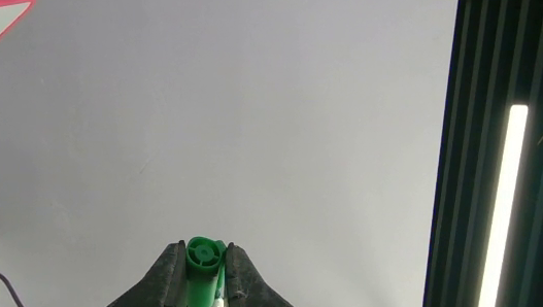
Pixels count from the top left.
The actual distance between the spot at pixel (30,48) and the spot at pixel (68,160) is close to 209 mm.
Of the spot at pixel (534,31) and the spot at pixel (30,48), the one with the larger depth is the spot at pixel (534,31).
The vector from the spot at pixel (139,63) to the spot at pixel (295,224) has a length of 427 mm.
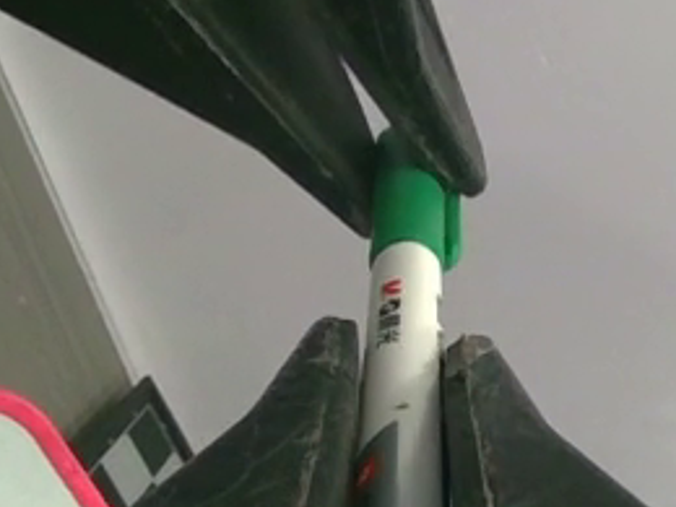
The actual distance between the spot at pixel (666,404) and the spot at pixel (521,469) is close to 629 mm.
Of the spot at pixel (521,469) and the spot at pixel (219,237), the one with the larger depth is the spot at pixel (219,237).
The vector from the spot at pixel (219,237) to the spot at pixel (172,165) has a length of 57 mm.
